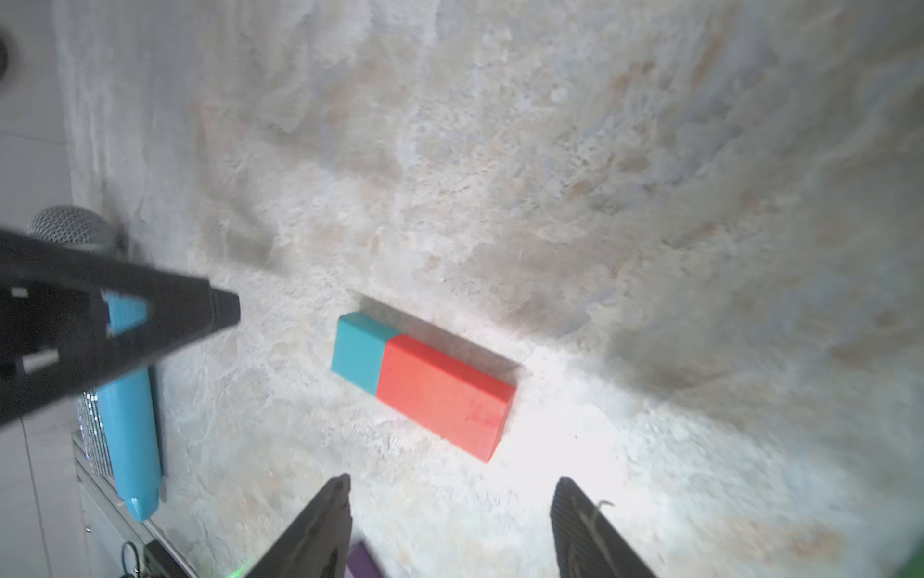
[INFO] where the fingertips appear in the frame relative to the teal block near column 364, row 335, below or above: below
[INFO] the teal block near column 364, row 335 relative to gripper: 43 millimeters to the left, 3 millimeters up, 72 millimeters forward
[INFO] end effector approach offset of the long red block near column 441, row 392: 49 millimeters
